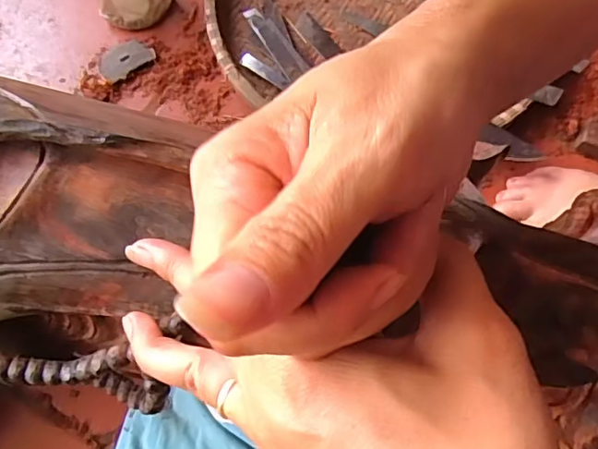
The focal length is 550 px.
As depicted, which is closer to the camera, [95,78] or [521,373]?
[521,373]

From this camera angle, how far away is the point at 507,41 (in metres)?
0.16

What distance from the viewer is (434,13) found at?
0.517 ft

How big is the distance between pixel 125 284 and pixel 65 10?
451mm

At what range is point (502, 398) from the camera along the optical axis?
13.5 centimetres

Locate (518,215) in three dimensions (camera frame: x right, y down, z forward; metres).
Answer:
(0.183, -0.007, 0.457)

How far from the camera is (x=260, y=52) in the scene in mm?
529

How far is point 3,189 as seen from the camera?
0.22 m

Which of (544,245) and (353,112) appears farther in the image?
(544,245)

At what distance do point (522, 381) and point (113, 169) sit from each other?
174 mm

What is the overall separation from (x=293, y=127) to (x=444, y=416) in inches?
3.12

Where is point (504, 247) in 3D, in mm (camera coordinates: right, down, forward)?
(83, 9, 221)

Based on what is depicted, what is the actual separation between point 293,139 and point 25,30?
53.9 cm

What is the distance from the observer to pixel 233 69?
19.44 inches

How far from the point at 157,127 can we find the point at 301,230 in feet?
0.52

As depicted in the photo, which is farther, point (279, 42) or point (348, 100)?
point (279, 42)

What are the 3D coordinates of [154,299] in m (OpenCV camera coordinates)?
(-0.060, 0.031, 0.226)

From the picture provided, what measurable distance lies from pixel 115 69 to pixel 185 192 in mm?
357

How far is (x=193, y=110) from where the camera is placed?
0.52 metres

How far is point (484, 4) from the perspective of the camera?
0.16 meters

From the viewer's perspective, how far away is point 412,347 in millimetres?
153

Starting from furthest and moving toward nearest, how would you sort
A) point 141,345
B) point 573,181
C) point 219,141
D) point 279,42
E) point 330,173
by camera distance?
point 279,42
point 573,181
point 141,345
point 219,141
point 330,173

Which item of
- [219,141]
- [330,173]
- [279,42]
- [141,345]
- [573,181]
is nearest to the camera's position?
[330,173]
